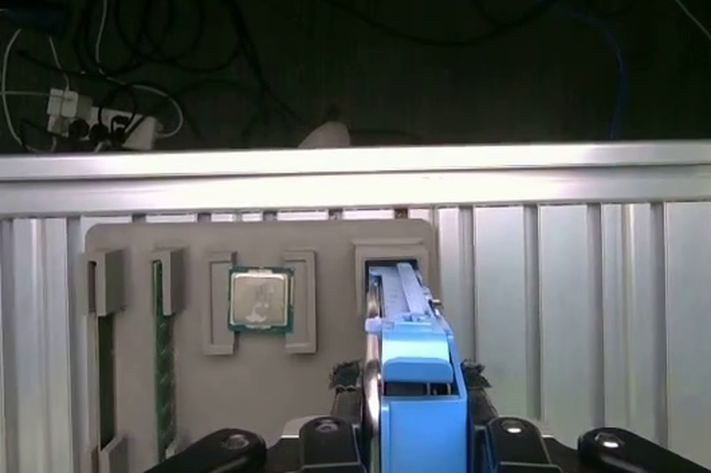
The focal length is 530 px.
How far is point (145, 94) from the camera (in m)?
1.127
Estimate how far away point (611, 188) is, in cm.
32.5
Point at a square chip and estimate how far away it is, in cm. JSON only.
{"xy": [262, 291], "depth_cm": 30.0}
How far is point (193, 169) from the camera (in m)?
0.319
